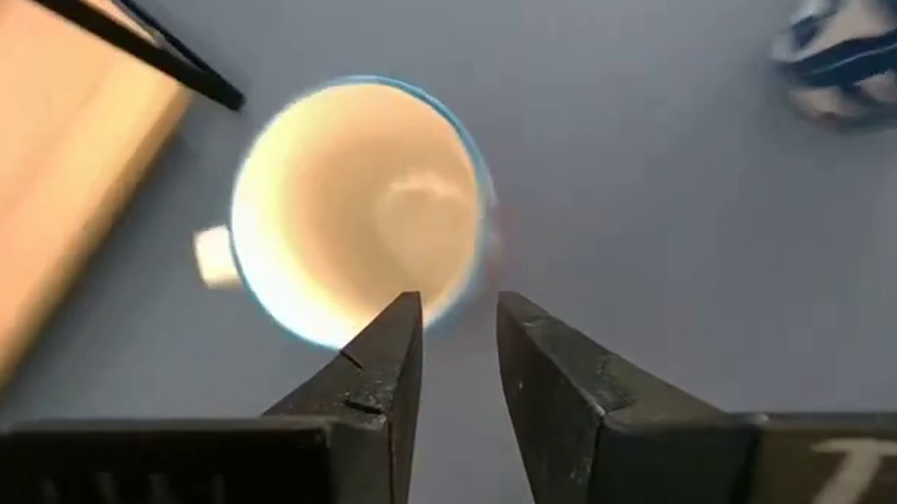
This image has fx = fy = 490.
Reading the picture like a line of English text, which of the blue-flowered mug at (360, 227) or the handle would you reach last?
=> the blue-flowered mug
Towing the blue-flowered mug and the handle away from the lens together, is the handle the trailing one?
=> no
Would the handle lead if the blue-flowered mug and the handle got reeled in toward the camera together?
=> no
False or true: from the camera, it is false that the handle is right of the blue-flowered mug?
=> true
